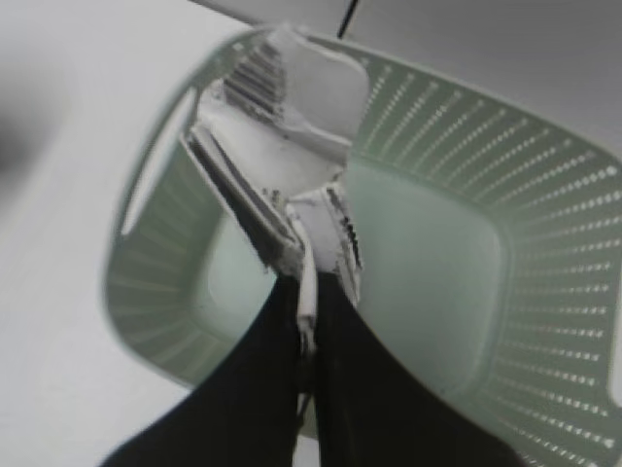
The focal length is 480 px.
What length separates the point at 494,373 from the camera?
0.770 ft

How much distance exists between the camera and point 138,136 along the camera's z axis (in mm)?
247

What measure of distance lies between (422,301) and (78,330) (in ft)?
0.545

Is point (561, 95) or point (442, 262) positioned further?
point (561, 95)

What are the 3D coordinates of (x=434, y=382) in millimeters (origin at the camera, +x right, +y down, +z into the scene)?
(60, 83, 237)

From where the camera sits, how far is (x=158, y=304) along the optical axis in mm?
210

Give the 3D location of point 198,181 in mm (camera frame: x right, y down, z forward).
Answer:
(-53, -16, 220)

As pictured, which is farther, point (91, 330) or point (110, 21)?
point (110, 21)

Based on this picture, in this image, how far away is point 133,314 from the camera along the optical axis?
190 mm

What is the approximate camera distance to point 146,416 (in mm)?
221

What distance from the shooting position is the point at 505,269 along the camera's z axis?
249mm

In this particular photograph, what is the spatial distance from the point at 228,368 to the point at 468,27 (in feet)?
0.848

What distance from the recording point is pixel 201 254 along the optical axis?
0.234 meters

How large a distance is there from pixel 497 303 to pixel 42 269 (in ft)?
0.734

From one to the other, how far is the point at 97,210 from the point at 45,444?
0.107m

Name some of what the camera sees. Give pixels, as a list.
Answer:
- basket [545, 320]

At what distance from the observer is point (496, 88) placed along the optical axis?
0.903 feet
